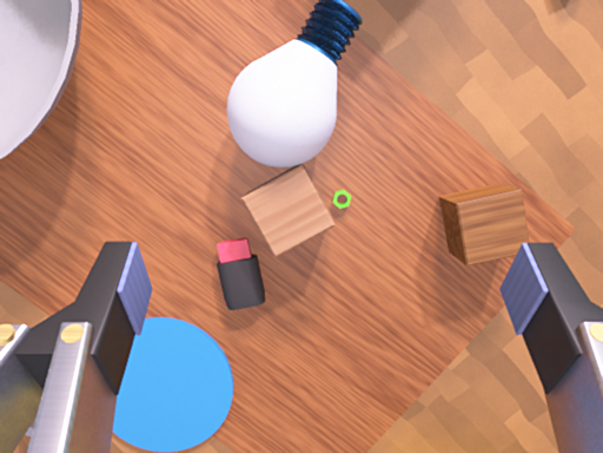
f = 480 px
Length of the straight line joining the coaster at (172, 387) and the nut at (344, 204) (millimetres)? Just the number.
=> 157
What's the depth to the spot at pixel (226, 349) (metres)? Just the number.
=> 0.303
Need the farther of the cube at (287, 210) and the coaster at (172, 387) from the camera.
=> coaster
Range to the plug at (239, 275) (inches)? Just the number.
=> 11.0
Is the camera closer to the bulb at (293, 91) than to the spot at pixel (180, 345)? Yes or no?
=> Yes
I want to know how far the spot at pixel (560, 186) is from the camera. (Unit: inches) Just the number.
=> 11.2
